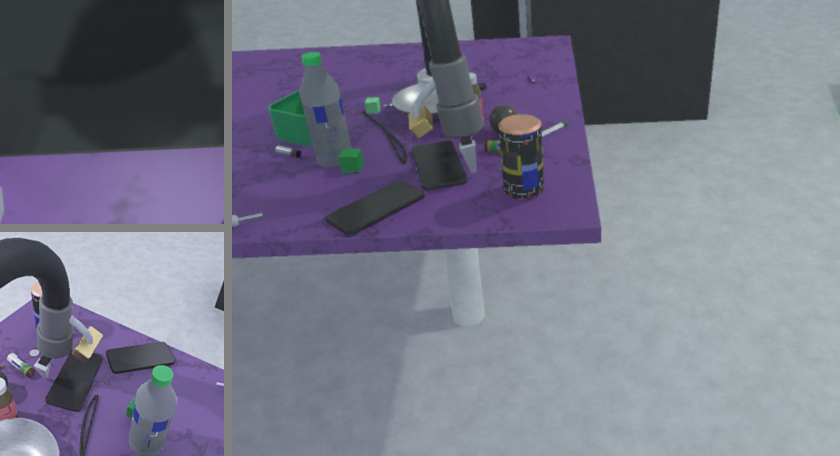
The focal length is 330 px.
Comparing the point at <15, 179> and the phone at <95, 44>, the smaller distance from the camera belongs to the phone at <95, 44>.
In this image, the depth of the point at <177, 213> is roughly 11 cm.
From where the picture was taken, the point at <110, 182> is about 11 cm away.
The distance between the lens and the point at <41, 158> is 10 cm.
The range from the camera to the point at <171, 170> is 10 cm.
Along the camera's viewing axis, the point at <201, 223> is 11 cm out.
